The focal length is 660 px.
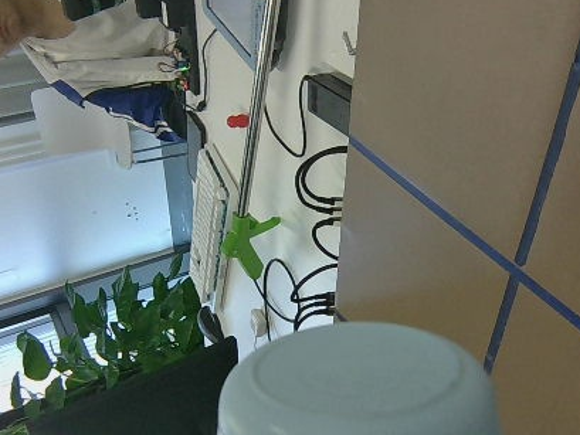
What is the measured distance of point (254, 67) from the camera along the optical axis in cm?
91.9

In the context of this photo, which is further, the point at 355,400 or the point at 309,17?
the point at 309,17

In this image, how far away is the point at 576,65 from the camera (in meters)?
0.41

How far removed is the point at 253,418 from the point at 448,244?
471mm

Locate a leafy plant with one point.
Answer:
[94, 369]

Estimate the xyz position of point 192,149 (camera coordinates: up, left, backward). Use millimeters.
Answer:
(136, 196, -1331)

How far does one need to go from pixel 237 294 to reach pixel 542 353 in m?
0.92

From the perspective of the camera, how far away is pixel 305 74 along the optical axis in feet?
2.83

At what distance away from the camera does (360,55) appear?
0.61 meters

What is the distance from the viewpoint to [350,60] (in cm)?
75.9

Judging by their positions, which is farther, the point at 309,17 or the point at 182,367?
the point at 182,367

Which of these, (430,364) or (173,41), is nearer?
(430,364)

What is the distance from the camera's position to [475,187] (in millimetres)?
520

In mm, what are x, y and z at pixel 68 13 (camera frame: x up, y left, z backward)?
(344, 373, -1140)

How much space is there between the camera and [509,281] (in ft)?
1.69

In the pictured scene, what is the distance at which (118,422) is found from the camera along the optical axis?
0.95m

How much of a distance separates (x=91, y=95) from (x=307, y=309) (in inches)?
37.36

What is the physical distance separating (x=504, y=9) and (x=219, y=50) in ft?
2.29
